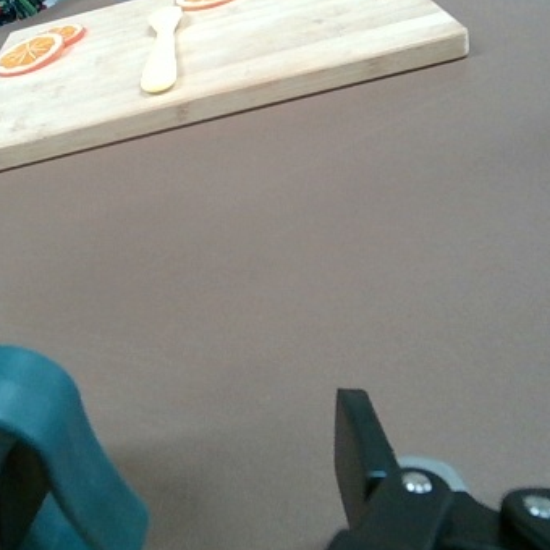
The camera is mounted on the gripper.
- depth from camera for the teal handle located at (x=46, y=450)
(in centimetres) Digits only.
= 12.2
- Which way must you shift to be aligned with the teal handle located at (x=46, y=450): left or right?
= left
